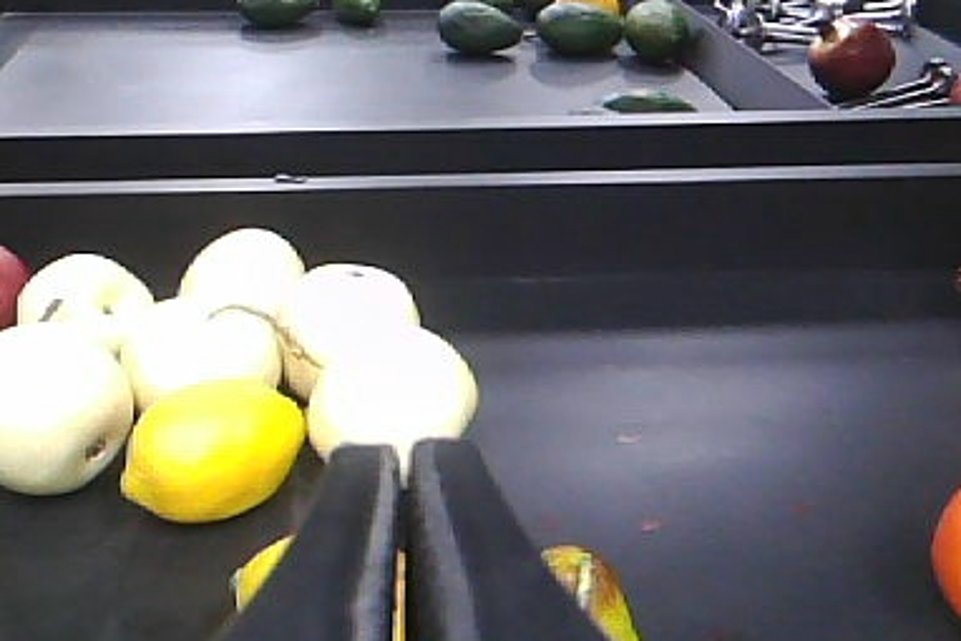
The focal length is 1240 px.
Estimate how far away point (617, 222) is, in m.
0.846
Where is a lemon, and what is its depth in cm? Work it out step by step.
Pixel: (212, 451)
Endpoints: (129, 451), (298, 451)
Apparent size = 298 − 129 = 169 px
Real size ≈ 8.0 cm
Depth = focal length × real size ÷ apparent size = 1240 × 8.0 ÷ 169 = 58.7 cm
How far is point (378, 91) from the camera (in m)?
1.261
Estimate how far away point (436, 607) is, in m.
0.093
